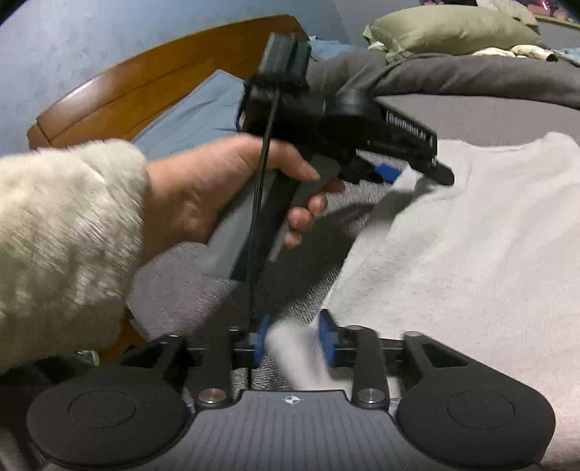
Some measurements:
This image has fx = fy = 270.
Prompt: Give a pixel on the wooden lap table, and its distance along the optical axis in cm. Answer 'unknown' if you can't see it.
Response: unknown

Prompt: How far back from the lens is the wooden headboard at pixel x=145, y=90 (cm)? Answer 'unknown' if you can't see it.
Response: 97.5 centimetres

